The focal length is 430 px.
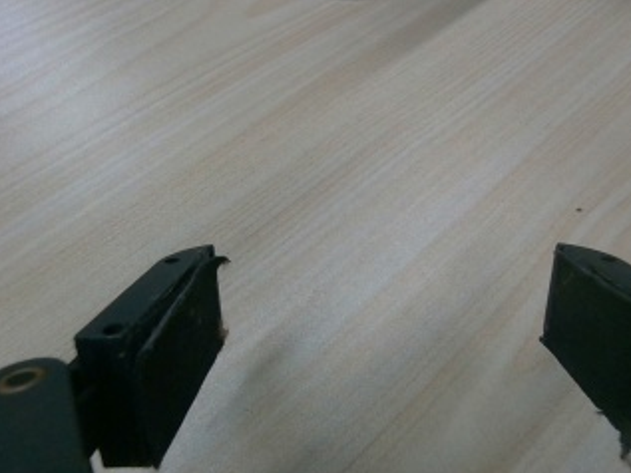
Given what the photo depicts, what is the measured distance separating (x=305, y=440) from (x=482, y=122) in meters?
0.132

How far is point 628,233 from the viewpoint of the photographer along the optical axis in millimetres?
141

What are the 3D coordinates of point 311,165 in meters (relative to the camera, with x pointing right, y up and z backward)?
(-0.001, 0.026, -0.157)

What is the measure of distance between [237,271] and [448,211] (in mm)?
73

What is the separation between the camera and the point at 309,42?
191 mm

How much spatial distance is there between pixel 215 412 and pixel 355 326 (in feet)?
0.146

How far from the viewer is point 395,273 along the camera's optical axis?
0.446ft

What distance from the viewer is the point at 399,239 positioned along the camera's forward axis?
142 mm

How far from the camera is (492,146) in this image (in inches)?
6.32

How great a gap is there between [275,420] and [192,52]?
0.499 feet

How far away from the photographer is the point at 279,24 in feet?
0.645

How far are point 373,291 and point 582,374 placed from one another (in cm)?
6.5

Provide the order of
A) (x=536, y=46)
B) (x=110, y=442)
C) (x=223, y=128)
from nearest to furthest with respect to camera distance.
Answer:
(x=110, y=442), (x=223, y=128), (x=536, y=46)

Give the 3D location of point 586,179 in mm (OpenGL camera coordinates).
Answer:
(100, 21, -152)

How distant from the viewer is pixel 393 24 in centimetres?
19.6

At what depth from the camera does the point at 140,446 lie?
0.226ft

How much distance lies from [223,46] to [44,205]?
0.096 m

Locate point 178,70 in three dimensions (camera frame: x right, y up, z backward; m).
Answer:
(-0.056, 0.069, -0.183)

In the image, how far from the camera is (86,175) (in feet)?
0.515

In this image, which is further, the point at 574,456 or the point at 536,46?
the point at 536,46

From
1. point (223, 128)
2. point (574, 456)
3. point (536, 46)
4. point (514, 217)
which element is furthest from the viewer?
point (536, 46)

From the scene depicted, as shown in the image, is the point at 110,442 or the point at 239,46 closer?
the point at 110,442

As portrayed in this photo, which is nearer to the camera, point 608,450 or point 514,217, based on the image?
point 608,450
